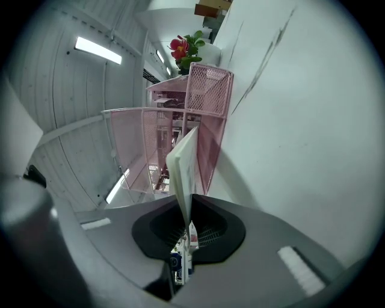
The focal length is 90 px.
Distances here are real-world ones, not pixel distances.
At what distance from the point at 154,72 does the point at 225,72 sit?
556.2 centimetres

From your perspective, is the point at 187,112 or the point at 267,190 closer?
the point at 267,190

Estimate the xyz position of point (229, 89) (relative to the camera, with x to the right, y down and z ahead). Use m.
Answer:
(0.068, -0.114, 0.144)

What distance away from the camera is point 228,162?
0.156 meters

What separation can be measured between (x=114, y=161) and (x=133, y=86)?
265.9cm

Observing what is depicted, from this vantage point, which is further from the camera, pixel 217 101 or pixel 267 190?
pixel 217 101

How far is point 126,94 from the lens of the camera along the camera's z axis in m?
2.273

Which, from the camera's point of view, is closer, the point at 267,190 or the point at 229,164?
the point at 267,190

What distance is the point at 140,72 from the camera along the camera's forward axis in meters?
2.358

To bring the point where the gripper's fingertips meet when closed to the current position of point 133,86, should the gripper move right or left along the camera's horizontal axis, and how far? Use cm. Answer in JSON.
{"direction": "left", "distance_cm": 210.7}

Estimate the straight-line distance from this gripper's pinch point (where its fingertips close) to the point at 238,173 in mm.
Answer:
78

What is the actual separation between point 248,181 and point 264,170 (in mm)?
28

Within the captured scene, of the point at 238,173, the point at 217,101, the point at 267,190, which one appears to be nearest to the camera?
the point at 267,190

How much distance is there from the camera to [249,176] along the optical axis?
96 millimetres

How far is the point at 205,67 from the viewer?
0.421 feet

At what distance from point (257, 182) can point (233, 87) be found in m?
0.158

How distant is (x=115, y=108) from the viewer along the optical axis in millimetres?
1995

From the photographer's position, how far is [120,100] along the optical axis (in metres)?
2.082

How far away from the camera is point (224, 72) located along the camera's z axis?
13.1 centimetres

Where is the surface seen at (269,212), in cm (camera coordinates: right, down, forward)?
(8.0, 6.4, 6.8)

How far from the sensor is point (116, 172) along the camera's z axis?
2.313 meters

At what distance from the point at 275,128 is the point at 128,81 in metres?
3.775

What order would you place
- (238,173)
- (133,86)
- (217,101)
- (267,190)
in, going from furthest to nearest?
(133,86) → (217,101) → (238,173) → (267,190)

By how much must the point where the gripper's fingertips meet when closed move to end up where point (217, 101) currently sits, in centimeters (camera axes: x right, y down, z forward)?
(5.3, -14.4, 5.0)

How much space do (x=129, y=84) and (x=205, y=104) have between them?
3.653 m

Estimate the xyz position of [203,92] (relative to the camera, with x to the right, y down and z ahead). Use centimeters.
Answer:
(2.0, -10.7, 15.0)

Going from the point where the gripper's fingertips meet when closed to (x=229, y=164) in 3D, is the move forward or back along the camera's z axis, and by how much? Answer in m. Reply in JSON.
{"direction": "forward", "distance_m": 0.047}
